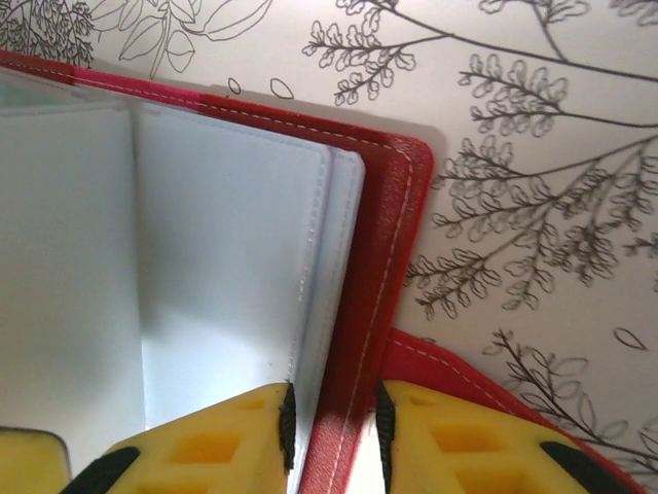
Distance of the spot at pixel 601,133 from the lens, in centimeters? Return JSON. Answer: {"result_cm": 6.9}
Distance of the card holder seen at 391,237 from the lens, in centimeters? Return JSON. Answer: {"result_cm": 8.5}
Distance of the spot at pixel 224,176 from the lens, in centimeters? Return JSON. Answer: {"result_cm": 9.0}
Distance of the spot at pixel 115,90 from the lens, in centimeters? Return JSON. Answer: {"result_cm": 11.0}
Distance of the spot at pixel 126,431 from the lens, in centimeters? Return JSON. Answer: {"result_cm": 11.7}
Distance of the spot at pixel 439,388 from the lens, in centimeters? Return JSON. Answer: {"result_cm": 8.8}
